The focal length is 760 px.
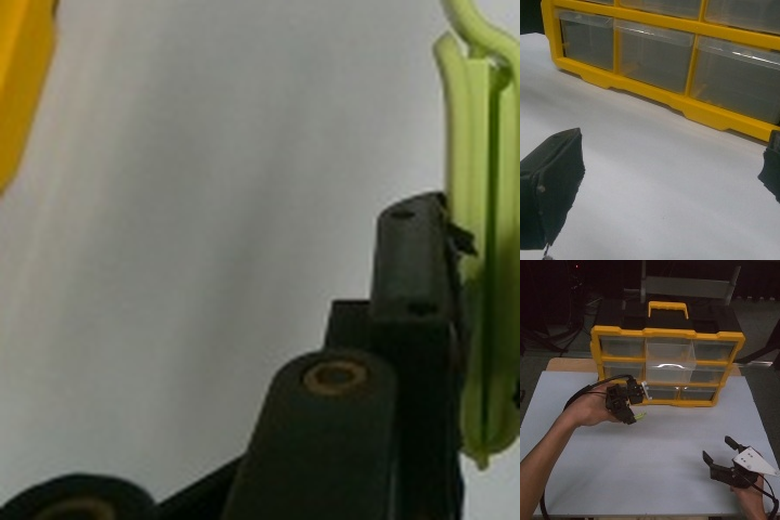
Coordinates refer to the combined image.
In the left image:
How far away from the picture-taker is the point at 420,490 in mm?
78

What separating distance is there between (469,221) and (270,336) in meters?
0.170

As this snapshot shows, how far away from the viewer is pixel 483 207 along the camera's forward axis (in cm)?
9.3

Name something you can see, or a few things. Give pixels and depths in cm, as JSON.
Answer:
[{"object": "slim lime-green plastic clip", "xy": [486, 196], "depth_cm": 9.3}]

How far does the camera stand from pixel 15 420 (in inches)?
11.14

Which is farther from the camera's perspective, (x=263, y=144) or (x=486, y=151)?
(x=263, y=144)

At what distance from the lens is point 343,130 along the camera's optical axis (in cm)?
24.8

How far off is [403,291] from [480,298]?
0.020m

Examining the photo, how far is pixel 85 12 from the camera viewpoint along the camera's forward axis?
0.265 meters

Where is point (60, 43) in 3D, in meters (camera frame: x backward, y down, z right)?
(-0.268, -0.073, -0.065)

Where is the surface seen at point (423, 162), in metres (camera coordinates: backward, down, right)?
(-0.243, -0.032, 0.054)

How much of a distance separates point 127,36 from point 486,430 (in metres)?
0.205

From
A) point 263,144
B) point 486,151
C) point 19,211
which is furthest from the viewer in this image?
point 19,211

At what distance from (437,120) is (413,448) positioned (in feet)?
0.592

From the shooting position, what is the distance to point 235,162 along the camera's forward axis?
25.7 centimetres

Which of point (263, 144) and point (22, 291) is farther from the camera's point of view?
point (22, 291)

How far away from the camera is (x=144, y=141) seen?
264 millimetres

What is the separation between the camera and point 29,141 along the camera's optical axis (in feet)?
0.896
